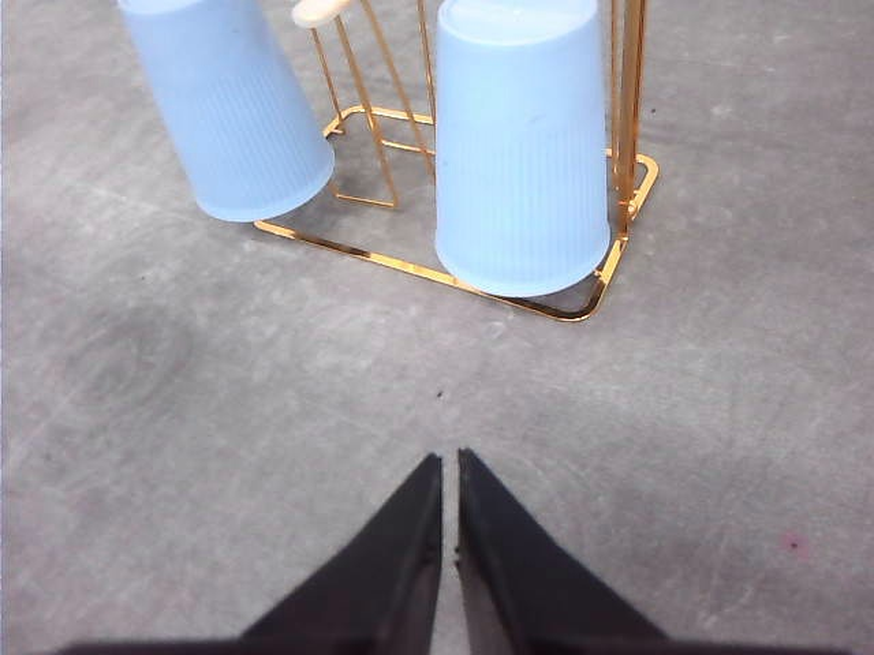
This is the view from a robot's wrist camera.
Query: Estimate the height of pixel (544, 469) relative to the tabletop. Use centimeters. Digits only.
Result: 0.0
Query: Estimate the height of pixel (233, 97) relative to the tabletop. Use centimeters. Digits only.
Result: 10.6
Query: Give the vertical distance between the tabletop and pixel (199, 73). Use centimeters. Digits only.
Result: 12.1
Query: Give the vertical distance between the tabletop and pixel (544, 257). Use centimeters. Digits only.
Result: 5.9
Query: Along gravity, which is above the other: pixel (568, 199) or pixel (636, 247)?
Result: pixel (568, 199)
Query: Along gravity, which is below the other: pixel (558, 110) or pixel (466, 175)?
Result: pixel (466, 175)
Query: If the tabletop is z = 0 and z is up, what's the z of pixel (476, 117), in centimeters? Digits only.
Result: 12.2
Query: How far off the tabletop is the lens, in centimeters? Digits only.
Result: 25.8
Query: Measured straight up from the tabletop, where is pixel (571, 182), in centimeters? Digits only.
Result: 8.9
